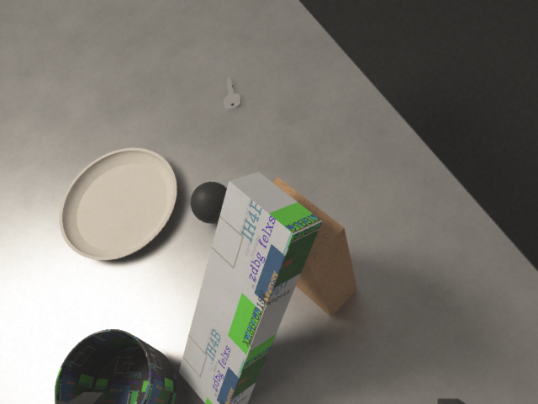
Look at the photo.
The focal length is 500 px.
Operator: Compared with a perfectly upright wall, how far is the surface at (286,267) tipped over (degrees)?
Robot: 1°
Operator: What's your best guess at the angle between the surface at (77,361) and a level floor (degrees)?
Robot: 89°
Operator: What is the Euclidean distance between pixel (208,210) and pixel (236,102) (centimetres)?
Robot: 16.1 centimetres
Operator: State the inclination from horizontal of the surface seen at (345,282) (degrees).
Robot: 90°
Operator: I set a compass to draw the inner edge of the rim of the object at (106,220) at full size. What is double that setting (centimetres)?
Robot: 13.1 centimetres
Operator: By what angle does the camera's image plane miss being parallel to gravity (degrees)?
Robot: 59°
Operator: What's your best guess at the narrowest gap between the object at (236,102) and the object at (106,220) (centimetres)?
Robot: 9.6 centimetres
